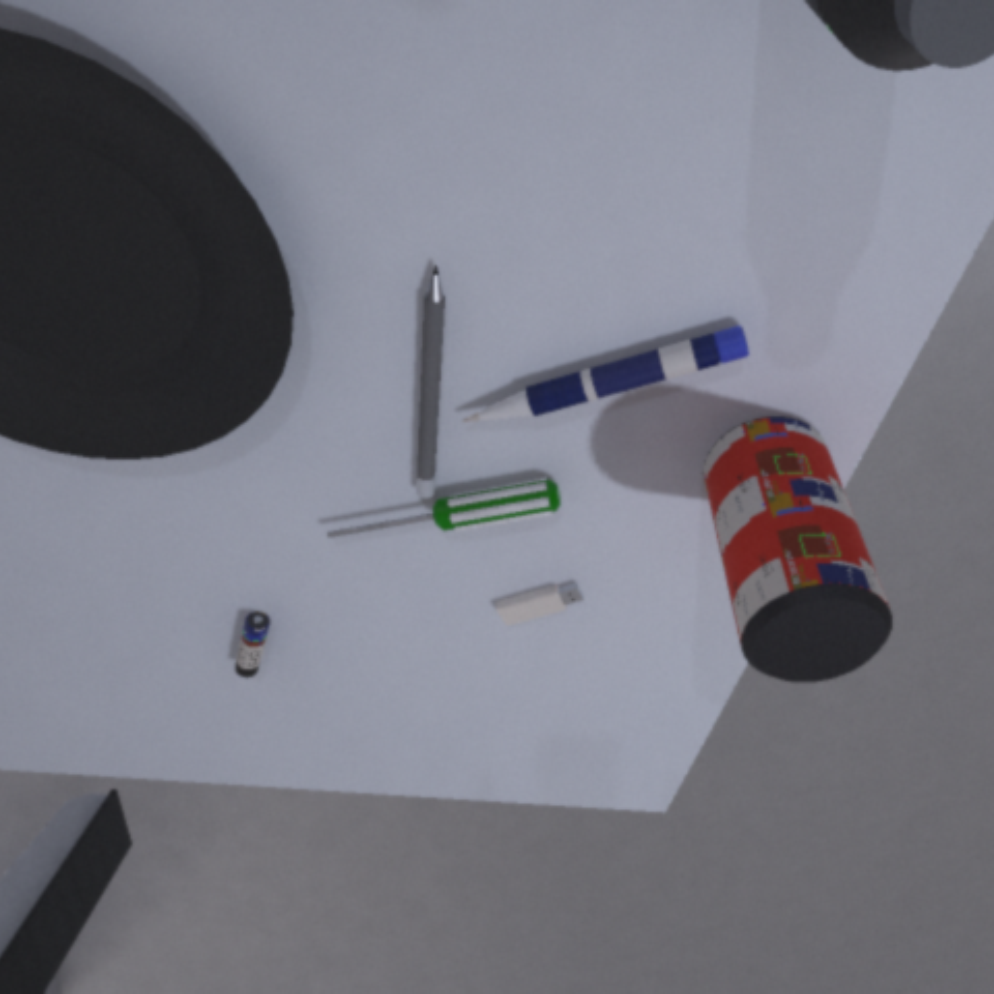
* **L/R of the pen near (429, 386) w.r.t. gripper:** left
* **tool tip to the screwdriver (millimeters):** 365
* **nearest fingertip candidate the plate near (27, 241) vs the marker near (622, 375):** marker
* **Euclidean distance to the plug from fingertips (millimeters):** 427
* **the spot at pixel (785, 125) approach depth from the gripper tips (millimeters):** 303
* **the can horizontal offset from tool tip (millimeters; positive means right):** +90
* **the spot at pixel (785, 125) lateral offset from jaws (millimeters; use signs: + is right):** +82
